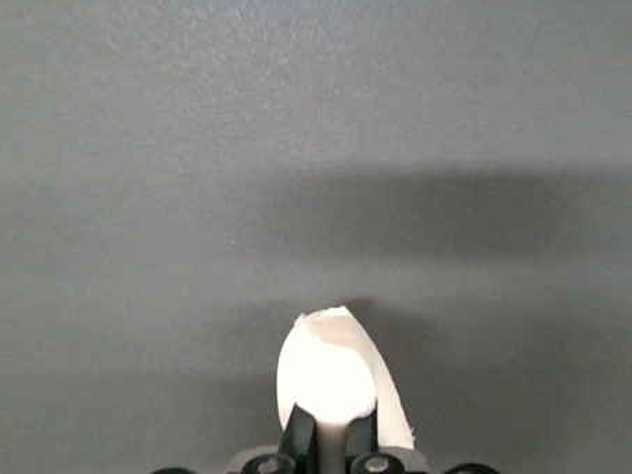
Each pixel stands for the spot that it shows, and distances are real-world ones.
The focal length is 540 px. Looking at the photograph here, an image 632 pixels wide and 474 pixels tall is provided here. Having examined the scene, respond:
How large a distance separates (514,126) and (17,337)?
0.19 m

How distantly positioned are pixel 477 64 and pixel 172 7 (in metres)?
0.10

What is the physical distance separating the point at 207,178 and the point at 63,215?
5.1 cm

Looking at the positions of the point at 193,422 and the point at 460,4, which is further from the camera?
the point at 193,422

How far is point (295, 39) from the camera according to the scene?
0.559 feet

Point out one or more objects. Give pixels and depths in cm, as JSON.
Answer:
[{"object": "small white bun", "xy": [326, 373], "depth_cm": 14.2}]

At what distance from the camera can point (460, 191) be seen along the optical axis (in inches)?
6.88

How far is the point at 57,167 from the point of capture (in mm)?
187

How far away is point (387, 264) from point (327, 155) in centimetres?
4.2

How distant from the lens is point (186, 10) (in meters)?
0.17

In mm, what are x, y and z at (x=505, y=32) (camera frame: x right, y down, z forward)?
(59, -64, 163)

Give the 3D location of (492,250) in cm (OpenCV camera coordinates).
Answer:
(6.0, 0.4, 17.8)

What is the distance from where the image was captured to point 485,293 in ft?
0.59

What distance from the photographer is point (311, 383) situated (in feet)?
0.47

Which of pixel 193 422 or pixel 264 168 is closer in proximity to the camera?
pixel 264 168

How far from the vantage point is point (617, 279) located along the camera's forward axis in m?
0.17

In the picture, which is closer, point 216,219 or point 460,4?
point 460,4

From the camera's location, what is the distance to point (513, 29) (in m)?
0.16
